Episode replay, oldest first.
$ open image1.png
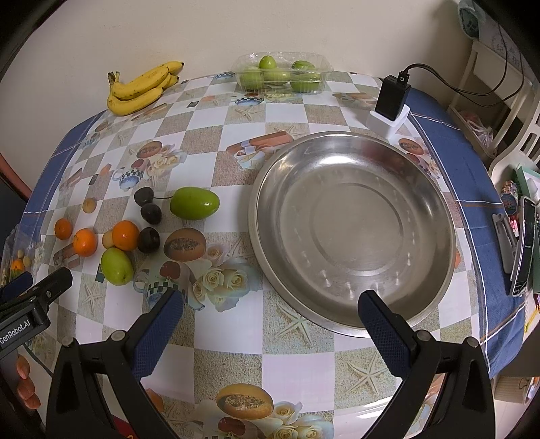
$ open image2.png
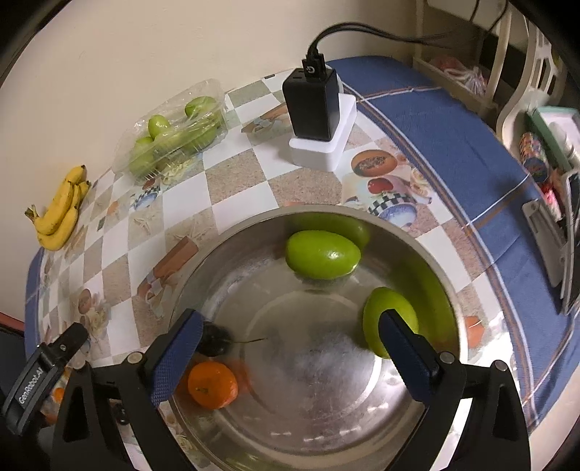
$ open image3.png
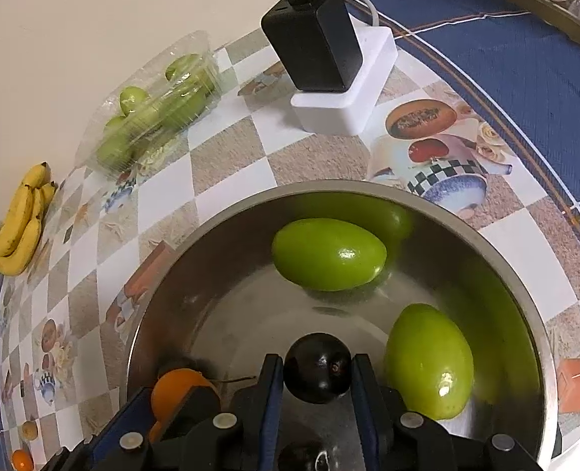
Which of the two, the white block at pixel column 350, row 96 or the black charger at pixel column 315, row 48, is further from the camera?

the white block

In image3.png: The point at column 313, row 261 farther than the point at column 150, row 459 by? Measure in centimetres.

8.7 cm

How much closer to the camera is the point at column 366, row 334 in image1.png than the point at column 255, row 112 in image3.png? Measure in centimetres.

12.4 cm

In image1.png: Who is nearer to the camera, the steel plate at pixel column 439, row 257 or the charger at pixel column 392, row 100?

the steel plate

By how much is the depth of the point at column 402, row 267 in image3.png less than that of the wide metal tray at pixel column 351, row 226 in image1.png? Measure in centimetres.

6.4 cm

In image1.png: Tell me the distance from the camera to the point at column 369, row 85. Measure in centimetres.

35.5 cm

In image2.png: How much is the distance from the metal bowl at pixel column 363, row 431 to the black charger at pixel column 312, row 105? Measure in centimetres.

27.3 cm

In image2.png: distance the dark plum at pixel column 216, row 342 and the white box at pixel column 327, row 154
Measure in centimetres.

19.5 cm

